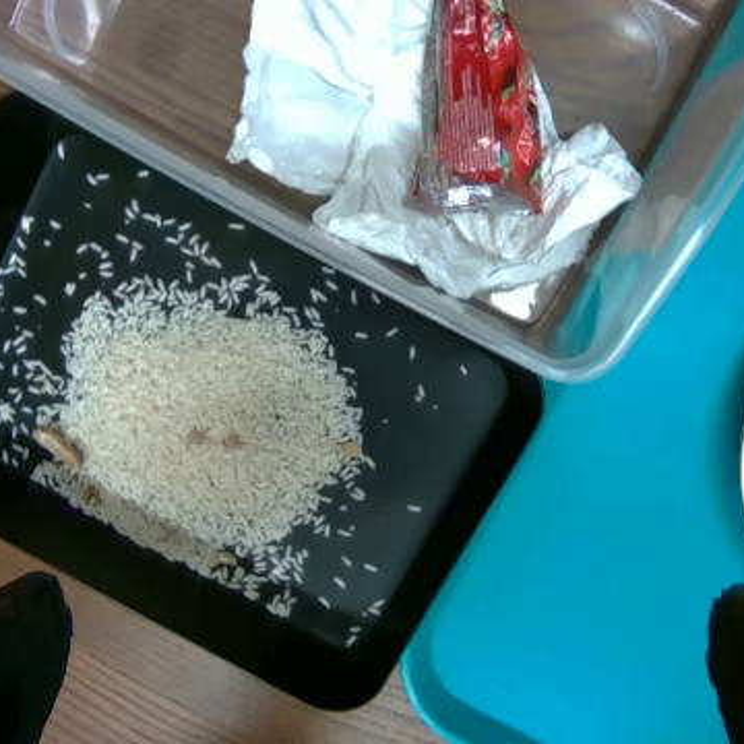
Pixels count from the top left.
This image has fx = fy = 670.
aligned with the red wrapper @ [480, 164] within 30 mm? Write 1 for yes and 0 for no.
0
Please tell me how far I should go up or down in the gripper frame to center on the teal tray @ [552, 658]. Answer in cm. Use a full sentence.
The up/down offset of the teal tray @ [552, 658] from the tool axis, in the gripper's own frame, is 20.5 cm down.
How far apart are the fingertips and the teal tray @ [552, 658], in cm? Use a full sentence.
The separation between the fingertips and the teal tray @ [552, 658] measures 27.8 cm.
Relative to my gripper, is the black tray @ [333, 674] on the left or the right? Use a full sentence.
Aligning the TCP with the black tray @ [333, 674] requires a shift to the left.
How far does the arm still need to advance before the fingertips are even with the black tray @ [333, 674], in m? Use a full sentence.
The fingertips would draw level with the black tray @ [333, 674] after a forward move of 0.158 m.
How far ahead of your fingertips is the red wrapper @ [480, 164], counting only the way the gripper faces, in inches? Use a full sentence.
The forward distance from the fingertips along the gripper's axis to the red wrapper @ [480, 164] is 8.0 in.
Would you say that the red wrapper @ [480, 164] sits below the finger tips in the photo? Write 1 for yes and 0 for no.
0.
